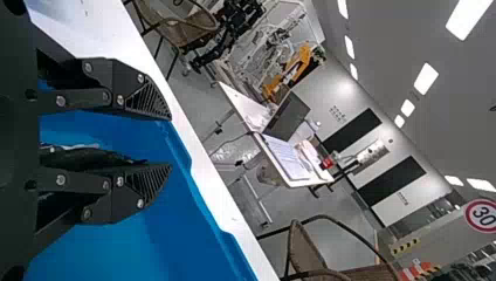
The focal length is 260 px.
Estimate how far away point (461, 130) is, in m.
4.609
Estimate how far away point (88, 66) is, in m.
0.111
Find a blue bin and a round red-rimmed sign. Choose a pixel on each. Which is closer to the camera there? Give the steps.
Blue bin: pixel (170, 244), depth ~ 25.8 cm
Round red-rimmed sign: pixel (481, 207), depth ~ 357.8 cm
Depths: 25.8 < 357.8
Closer to the camera: blue bin
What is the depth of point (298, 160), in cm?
139.1
